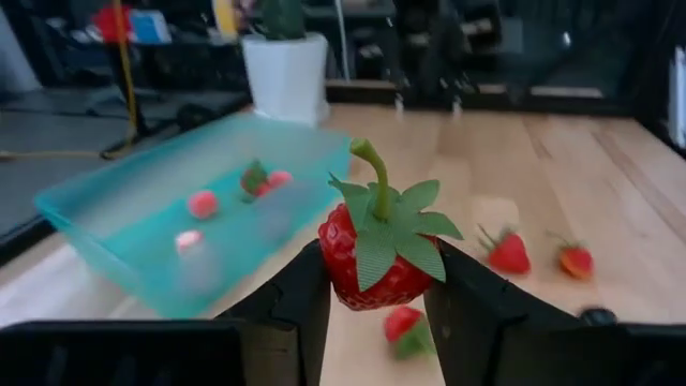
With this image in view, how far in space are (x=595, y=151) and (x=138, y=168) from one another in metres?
0.617

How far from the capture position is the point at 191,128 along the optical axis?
24.83 inches

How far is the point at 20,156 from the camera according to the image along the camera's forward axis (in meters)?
2.577

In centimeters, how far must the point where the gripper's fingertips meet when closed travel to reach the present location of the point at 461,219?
28.5

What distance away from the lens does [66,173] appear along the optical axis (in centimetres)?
232.5

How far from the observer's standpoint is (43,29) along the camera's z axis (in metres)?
3.410

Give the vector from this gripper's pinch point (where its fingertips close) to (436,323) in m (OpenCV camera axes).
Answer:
(0.013, 0.013, -0.021)

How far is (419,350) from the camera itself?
22.8 centimetres

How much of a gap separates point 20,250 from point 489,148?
0.580m

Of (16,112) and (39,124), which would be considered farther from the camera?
(16,112)

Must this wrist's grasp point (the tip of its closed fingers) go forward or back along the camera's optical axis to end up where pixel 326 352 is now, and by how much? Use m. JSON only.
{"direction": "forward", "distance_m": 0.134}

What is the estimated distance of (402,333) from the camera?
0.226 meters

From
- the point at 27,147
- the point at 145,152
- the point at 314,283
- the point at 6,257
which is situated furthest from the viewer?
the point at 27,147

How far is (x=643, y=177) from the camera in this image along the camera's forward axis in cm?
43.4

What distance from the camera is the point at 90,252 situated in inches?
11.48

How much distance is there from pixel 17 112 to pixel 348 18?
13.712ft

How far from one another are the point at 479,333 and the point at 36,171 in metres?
3.169

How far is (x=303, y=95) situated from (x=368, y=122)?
0.414 ft

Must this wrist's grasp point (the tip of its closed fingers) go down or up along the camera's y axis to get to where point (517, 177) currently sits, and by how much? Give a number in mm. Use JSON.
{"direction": "up", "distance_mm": 44}

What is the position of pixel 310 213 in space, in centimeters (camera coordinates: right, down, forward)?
(-3.8, 1.9, 37.3)

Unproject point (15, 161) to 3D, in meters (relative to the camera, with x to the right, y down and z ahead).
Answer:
(-2.422, -0.257, 2.516)

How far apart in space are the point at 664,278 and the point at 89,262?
0.513 meters

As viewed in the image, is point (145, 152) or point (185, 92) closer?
point (145, 152)

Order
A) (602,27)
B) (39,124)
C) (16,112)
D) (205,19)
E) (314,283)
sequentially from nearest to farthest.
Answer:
(314,283)
(602,27)
(205,19)
(39,124)
(16,112)

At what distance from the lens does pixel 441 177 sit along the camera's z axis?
45.0 centimetres

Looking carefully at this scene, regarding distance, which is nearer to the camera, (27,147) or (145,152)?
(145,152)

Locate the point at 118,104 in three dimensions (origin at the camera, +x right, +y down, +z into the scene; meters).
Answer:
(-2.241, -0.905, 3.382)
